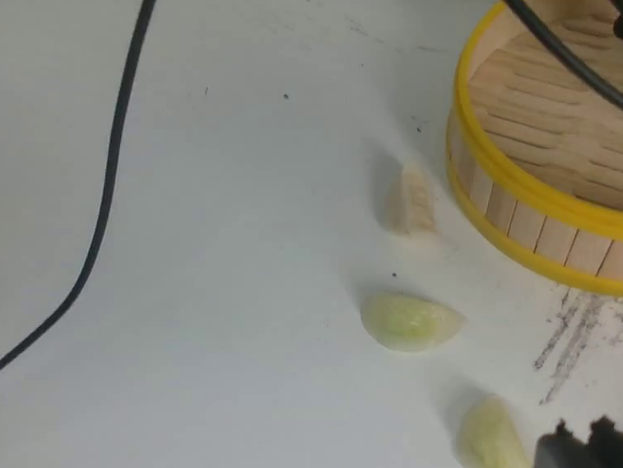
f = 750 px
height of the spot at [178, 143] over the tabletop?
About 0.0 cm
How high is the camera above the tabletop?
About 39.2 cm
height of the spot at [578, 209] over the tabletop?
About 6.5 cm
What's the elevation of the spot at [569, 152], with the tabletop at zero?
About 2.8 cm
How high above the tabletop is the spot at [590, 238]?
About 4.7 cm
